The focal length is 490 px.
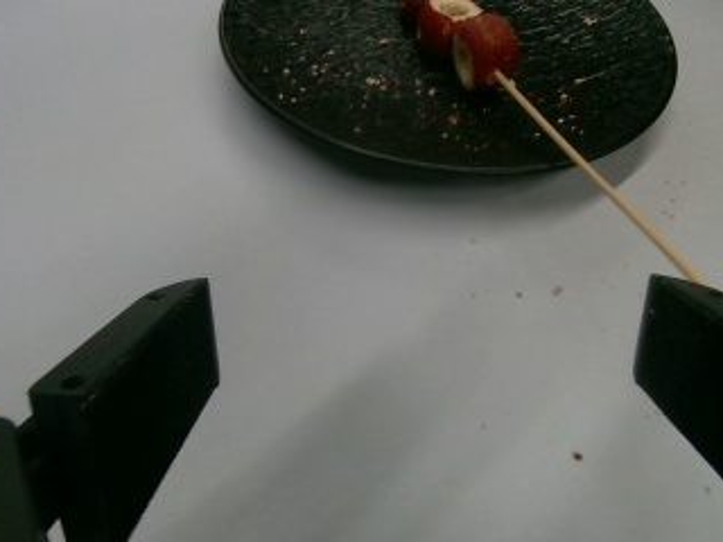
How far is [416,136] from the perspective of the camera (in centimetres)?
19.0

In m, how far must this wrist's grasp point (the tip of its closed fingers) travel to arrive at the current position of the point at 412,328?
0.051

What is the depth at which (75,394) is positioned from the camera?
0.060m

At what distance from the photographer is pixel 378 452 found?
0.141 metres

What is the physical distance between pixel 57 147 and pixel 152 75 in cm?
5.6

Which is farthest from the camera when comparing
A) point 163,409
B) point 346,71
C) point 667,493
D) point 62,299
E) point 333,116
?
point 346,71

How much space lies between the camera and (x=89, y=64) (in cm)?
23.6

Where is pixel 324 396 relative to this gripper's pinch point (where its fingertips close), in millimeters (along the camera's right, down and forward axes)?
(-24, 31, 36)

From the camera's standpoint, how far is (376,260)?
176 millimetres

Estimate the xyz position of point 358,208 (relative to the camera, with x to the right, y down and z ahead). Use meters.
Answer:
(-0.001, -0.024, 0.189)

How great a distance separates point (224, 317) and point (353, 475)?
6.5cm

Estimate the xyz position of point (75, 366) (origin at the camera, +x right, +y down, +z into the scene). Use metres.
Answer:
(-0.038, 0.013, 0.066)

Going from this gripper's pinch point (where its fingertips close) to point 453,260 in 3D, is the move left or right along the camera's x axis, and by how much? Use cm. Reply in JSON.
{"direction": "right", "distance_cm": 2.0}

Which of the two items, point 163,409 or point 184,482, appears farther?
point 184,482

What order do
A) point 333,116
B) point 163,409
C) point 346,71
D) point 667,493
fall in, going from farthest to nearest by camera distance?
point 346,71 > point 333,116 > point 667,493 > point 163,409

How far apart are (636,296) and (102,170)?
20.9 centimetres

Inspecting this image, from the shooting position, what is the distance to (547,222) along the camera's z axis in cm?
18.9

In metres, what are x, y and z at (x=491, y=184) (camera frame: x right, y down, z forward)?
(0.053, -0.035, 0.198)

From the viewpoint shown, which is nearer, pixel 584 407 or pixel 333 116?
pixel 584 407

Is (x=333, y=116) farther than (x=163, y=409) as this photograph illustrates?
Yes

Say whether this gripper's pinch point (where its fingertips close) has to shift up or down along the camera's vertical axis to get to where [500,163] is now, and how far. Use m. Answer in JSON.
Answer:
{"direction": "up", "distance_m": 0.046}

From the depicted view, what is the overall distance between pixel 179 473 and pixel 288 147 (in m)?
0.130

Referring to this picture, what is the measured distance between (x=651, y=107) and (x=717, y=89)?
7.8 cm

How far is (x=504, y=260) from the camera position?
17.8 centimetres

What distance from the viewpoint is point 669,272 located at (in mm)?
177

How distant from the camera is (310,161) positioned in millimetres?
203

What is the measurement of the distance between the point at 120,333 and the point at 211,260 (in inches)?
4.09
